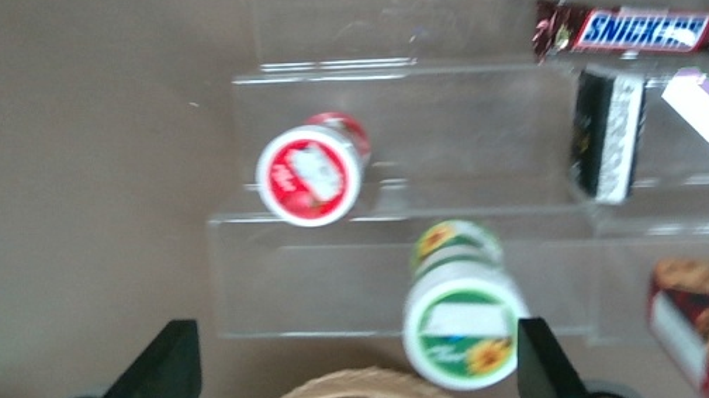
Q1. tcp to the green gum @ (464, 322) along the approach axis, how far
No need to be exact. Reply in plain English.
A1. In the pointing direction, the distance still to close between the jaws and the green gum @ (464, 322) is 7cm.

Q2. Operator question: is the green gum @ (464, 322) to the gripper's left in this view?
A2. No

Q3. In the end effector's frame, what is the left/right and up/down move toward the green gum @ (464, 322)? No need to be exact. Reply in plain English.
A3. The alignment correction needed for the green gum @ (464, 322) in the gripper frame is 4cm to the right and 4cm down.

